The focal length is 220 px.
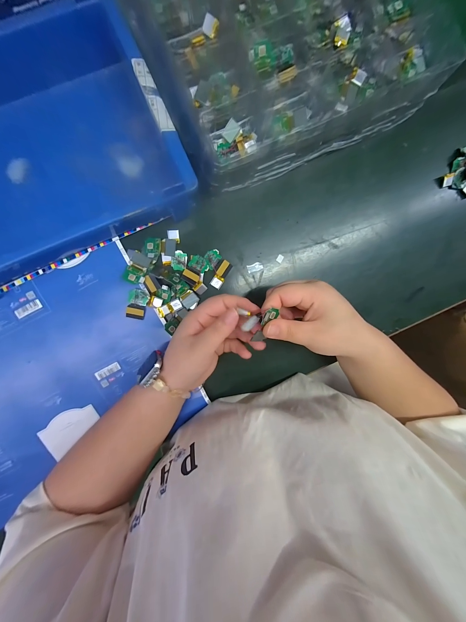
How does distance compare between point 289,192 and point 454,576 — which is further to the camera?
point 289,192

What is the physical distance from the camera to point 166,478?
0.212 m

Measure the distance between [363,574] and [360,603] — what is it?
0.021 m

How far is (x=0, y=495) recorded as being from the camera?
299 mm

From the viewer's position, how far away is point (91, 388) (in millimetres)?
301

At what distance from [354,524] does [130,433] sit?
21.8 centimetres

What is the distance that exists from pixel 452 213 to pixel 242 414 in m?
0.413

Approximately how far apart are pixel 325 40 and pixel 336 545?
473 mm

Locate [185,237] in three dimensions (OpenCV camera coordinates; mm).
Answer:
(-63, -97, 295)

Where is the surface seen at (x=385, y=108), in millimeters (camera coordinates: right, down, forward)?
(179, -237, 262)

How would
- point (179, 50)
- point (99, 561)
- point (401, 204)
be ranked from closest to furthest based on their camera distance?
point (99, 561)
point (179, 50)
point (401, 204)

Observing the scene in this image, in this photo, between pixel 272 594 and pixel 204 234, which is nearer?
pixel 272 594

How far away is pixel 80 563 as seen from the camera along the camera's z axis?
0.581 feet

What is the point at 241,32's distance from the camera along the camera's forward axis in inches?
9.59

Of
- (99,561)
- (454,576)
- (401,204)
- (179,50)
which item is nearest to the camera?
(454,576)

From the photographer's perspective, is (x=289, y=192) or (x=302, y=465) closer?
(x=302, y=465)

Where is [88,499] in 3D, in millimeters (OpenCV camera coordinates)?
(-152, 197, 234)

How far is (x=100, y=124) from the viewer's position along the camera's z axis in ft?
0.873

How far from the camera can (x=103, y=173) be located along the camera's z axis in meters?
0.264

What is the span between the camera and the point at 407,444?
0.717 ft

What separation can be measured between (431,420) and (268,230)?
0.299 m

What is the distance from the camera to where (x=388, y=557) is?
146 mm

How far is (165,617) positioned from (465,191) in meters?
0.559
